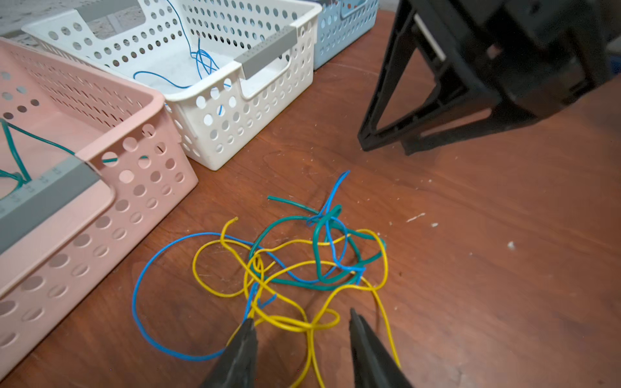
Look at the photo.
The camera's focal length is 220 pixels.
The segment joining the surface at (100, 128) and the surface at (51, 288) has a length of 0.20 m.
The real-world distance between the surface at (163, 14) and the surface at (117, 65) is approximately 0.11 m.
Depth-wise, of the surface at (245, 283) and the surface at (163, 14), the nearer is the surface at (245, 283).
Relative to the camera, the surface at (100, 128) sits at a depth of 0.26 m.
Between the surface at (58, 147) and the surface at (234, 26), the one closer to the camera is the surface at (58, 147).
